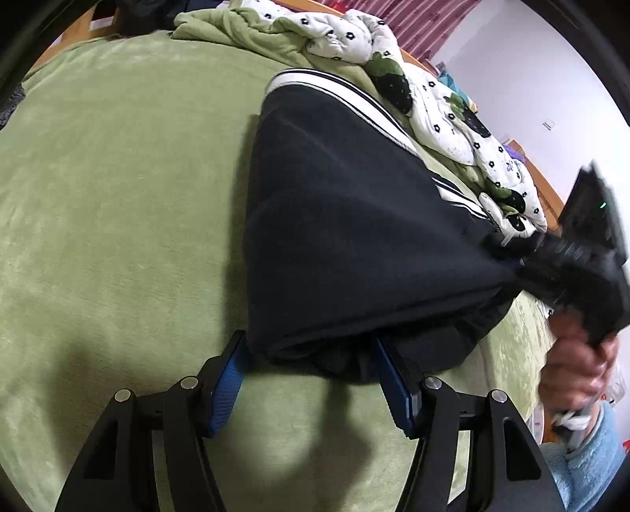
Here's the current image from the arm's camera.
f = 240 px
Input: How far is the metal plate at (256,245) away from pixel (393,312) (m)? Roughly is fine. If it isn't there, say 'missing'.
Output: missing
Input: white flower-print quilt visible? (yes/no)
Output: Yes
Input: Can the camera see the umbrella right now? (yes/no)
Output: No
